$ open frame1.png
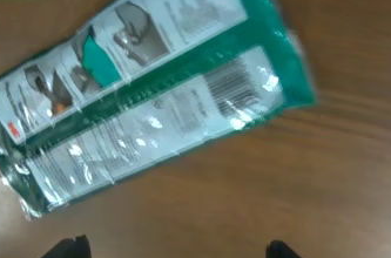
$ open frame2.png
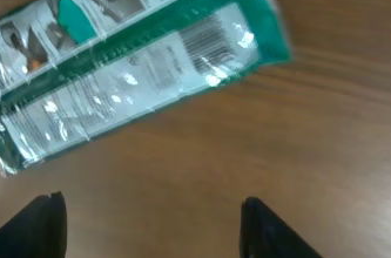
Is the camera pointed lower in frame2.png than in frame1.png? yes
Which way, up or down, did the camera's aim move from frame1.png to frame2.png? down
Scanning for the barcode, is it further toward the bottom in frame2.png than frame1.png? no
